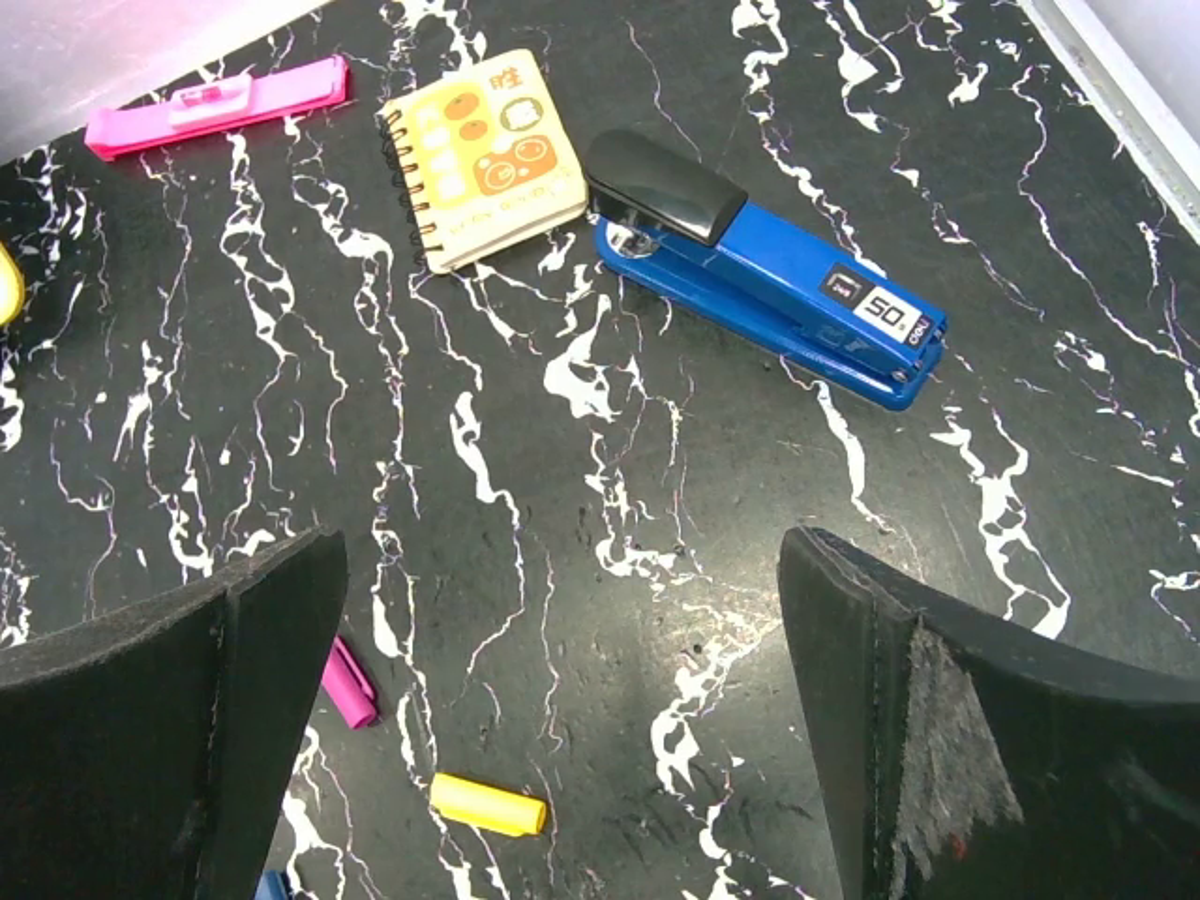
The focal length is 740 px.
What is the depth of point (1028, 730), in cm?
6.7
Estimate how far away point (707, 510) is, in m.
0.284
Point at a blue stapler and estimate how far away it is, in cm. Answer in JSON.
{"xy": [677, 229], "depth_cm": 26.4}
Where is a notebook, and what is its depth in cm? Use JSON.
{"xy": [484, 160], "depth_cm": 34.7}
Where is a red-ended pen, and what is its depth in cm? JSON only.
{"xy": [344, 679], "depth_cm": 28.9}
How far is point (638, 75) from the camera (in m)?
0.354
